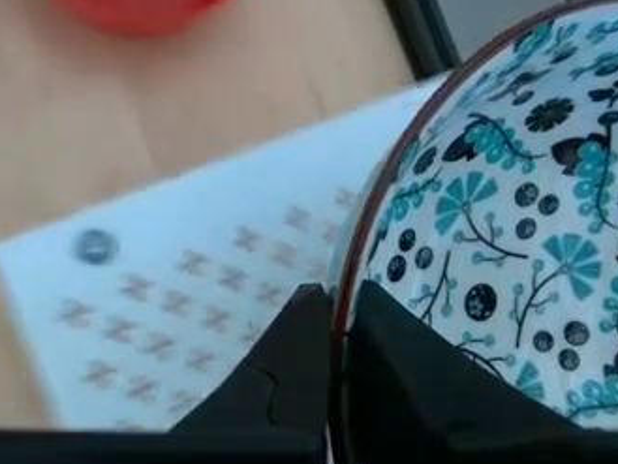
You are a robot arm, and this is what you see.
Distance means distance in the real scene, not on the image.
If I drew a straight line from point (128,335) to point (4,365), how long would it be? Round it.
Straight line: 14cm.

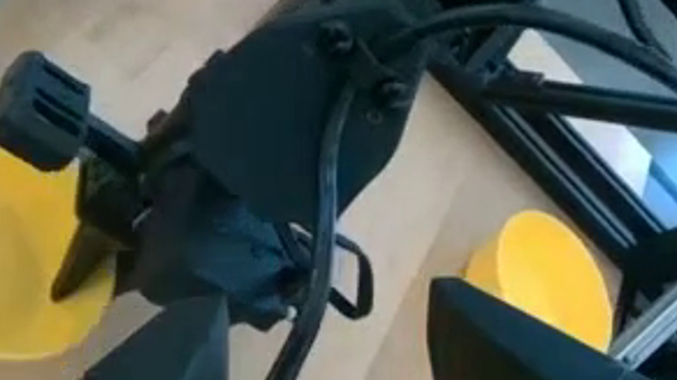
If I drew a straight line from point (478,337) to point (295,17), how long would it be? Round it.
Straight line: 14cm.

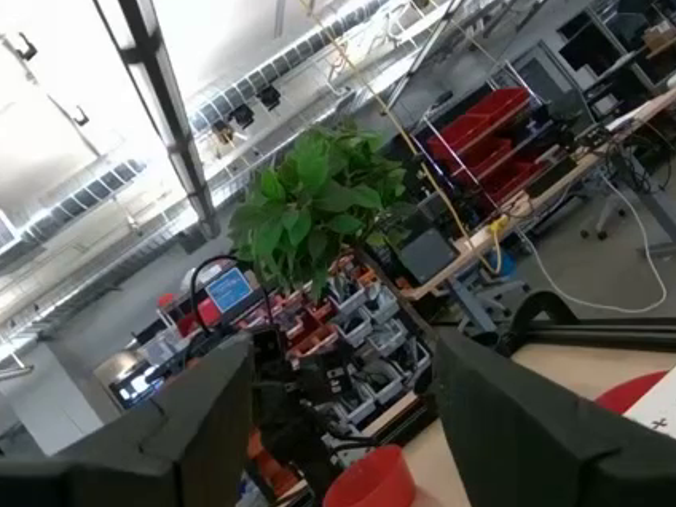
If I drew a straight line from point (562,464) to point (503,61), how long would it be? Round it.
Straight line: 491cm.

